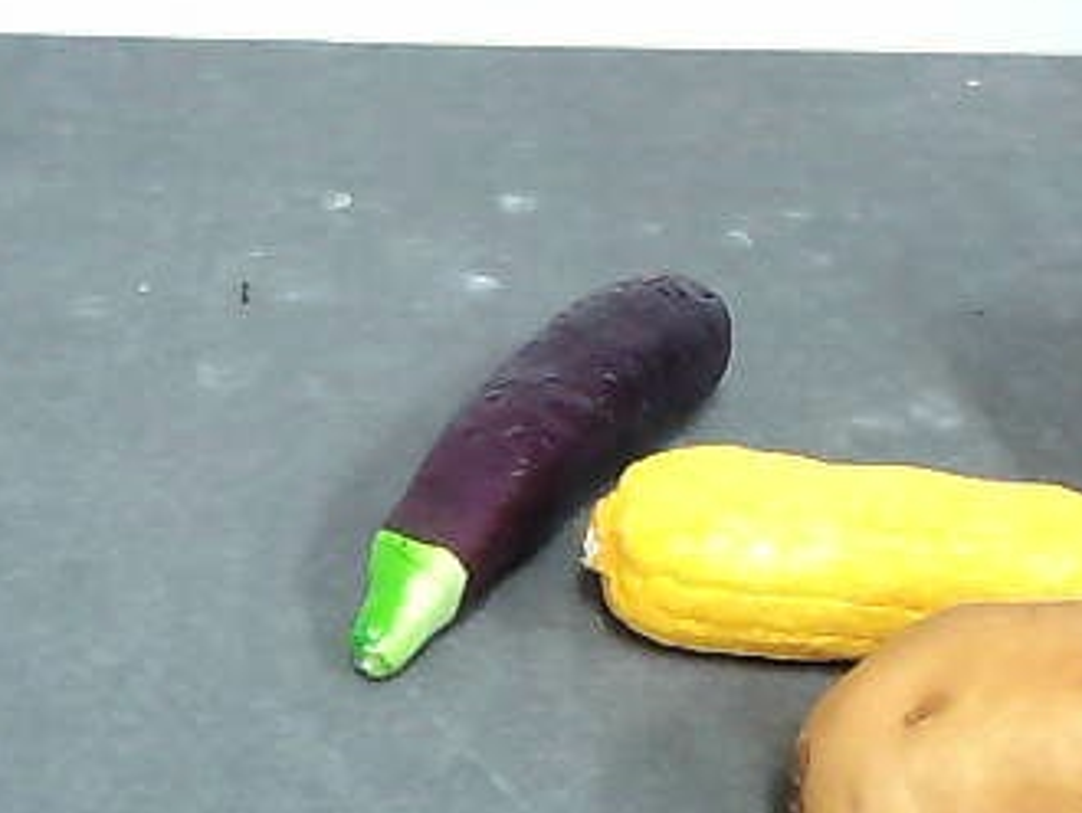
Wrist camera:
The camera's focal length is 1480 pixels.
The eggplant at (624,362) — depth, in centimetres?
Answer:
36.8 cm
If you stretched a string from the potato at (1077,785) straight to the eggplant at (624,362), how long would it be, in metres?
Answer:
0.171 m
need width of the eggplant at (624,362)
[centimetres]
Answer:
3.4 cm
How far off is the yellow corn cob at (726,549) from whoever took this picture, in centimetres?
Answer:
30.4 cm
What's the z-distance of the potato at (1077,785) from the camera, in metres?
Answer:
0.230 m
